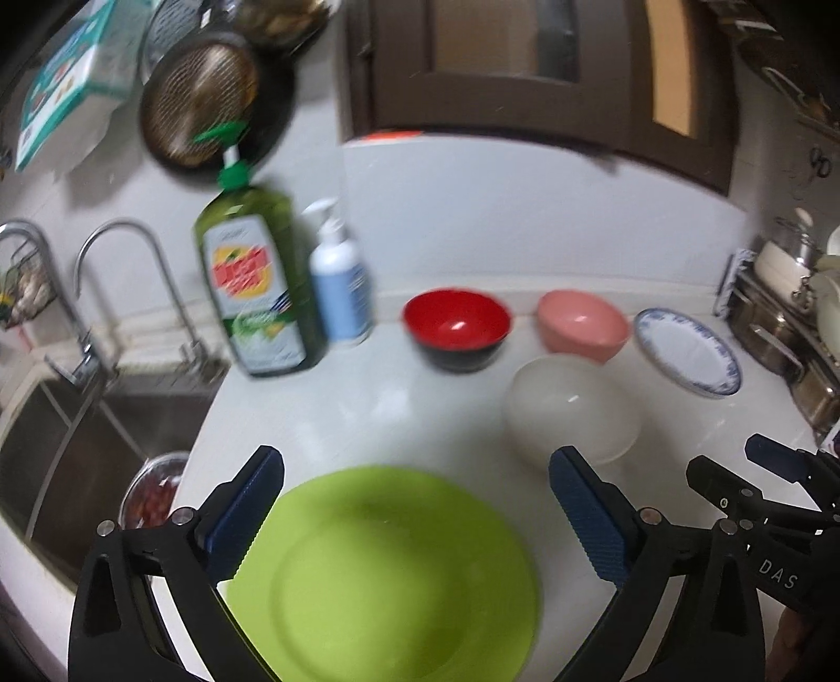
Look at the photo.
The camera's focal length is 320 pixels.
If the camera rolled a full turn around its lens axis, which side of the image would the green soap bottle located at column 253, row 283 be on, right or left? Left.
Which side should I shove the pink bowl located at column 582, row 327 from, left or right, so it slides out of the frame across the closer side edge? Left.
If the left and right halves of the photo were swapped, would the part of the blue-rimmed plate located at column 686, row 351 end up in the right half? No.
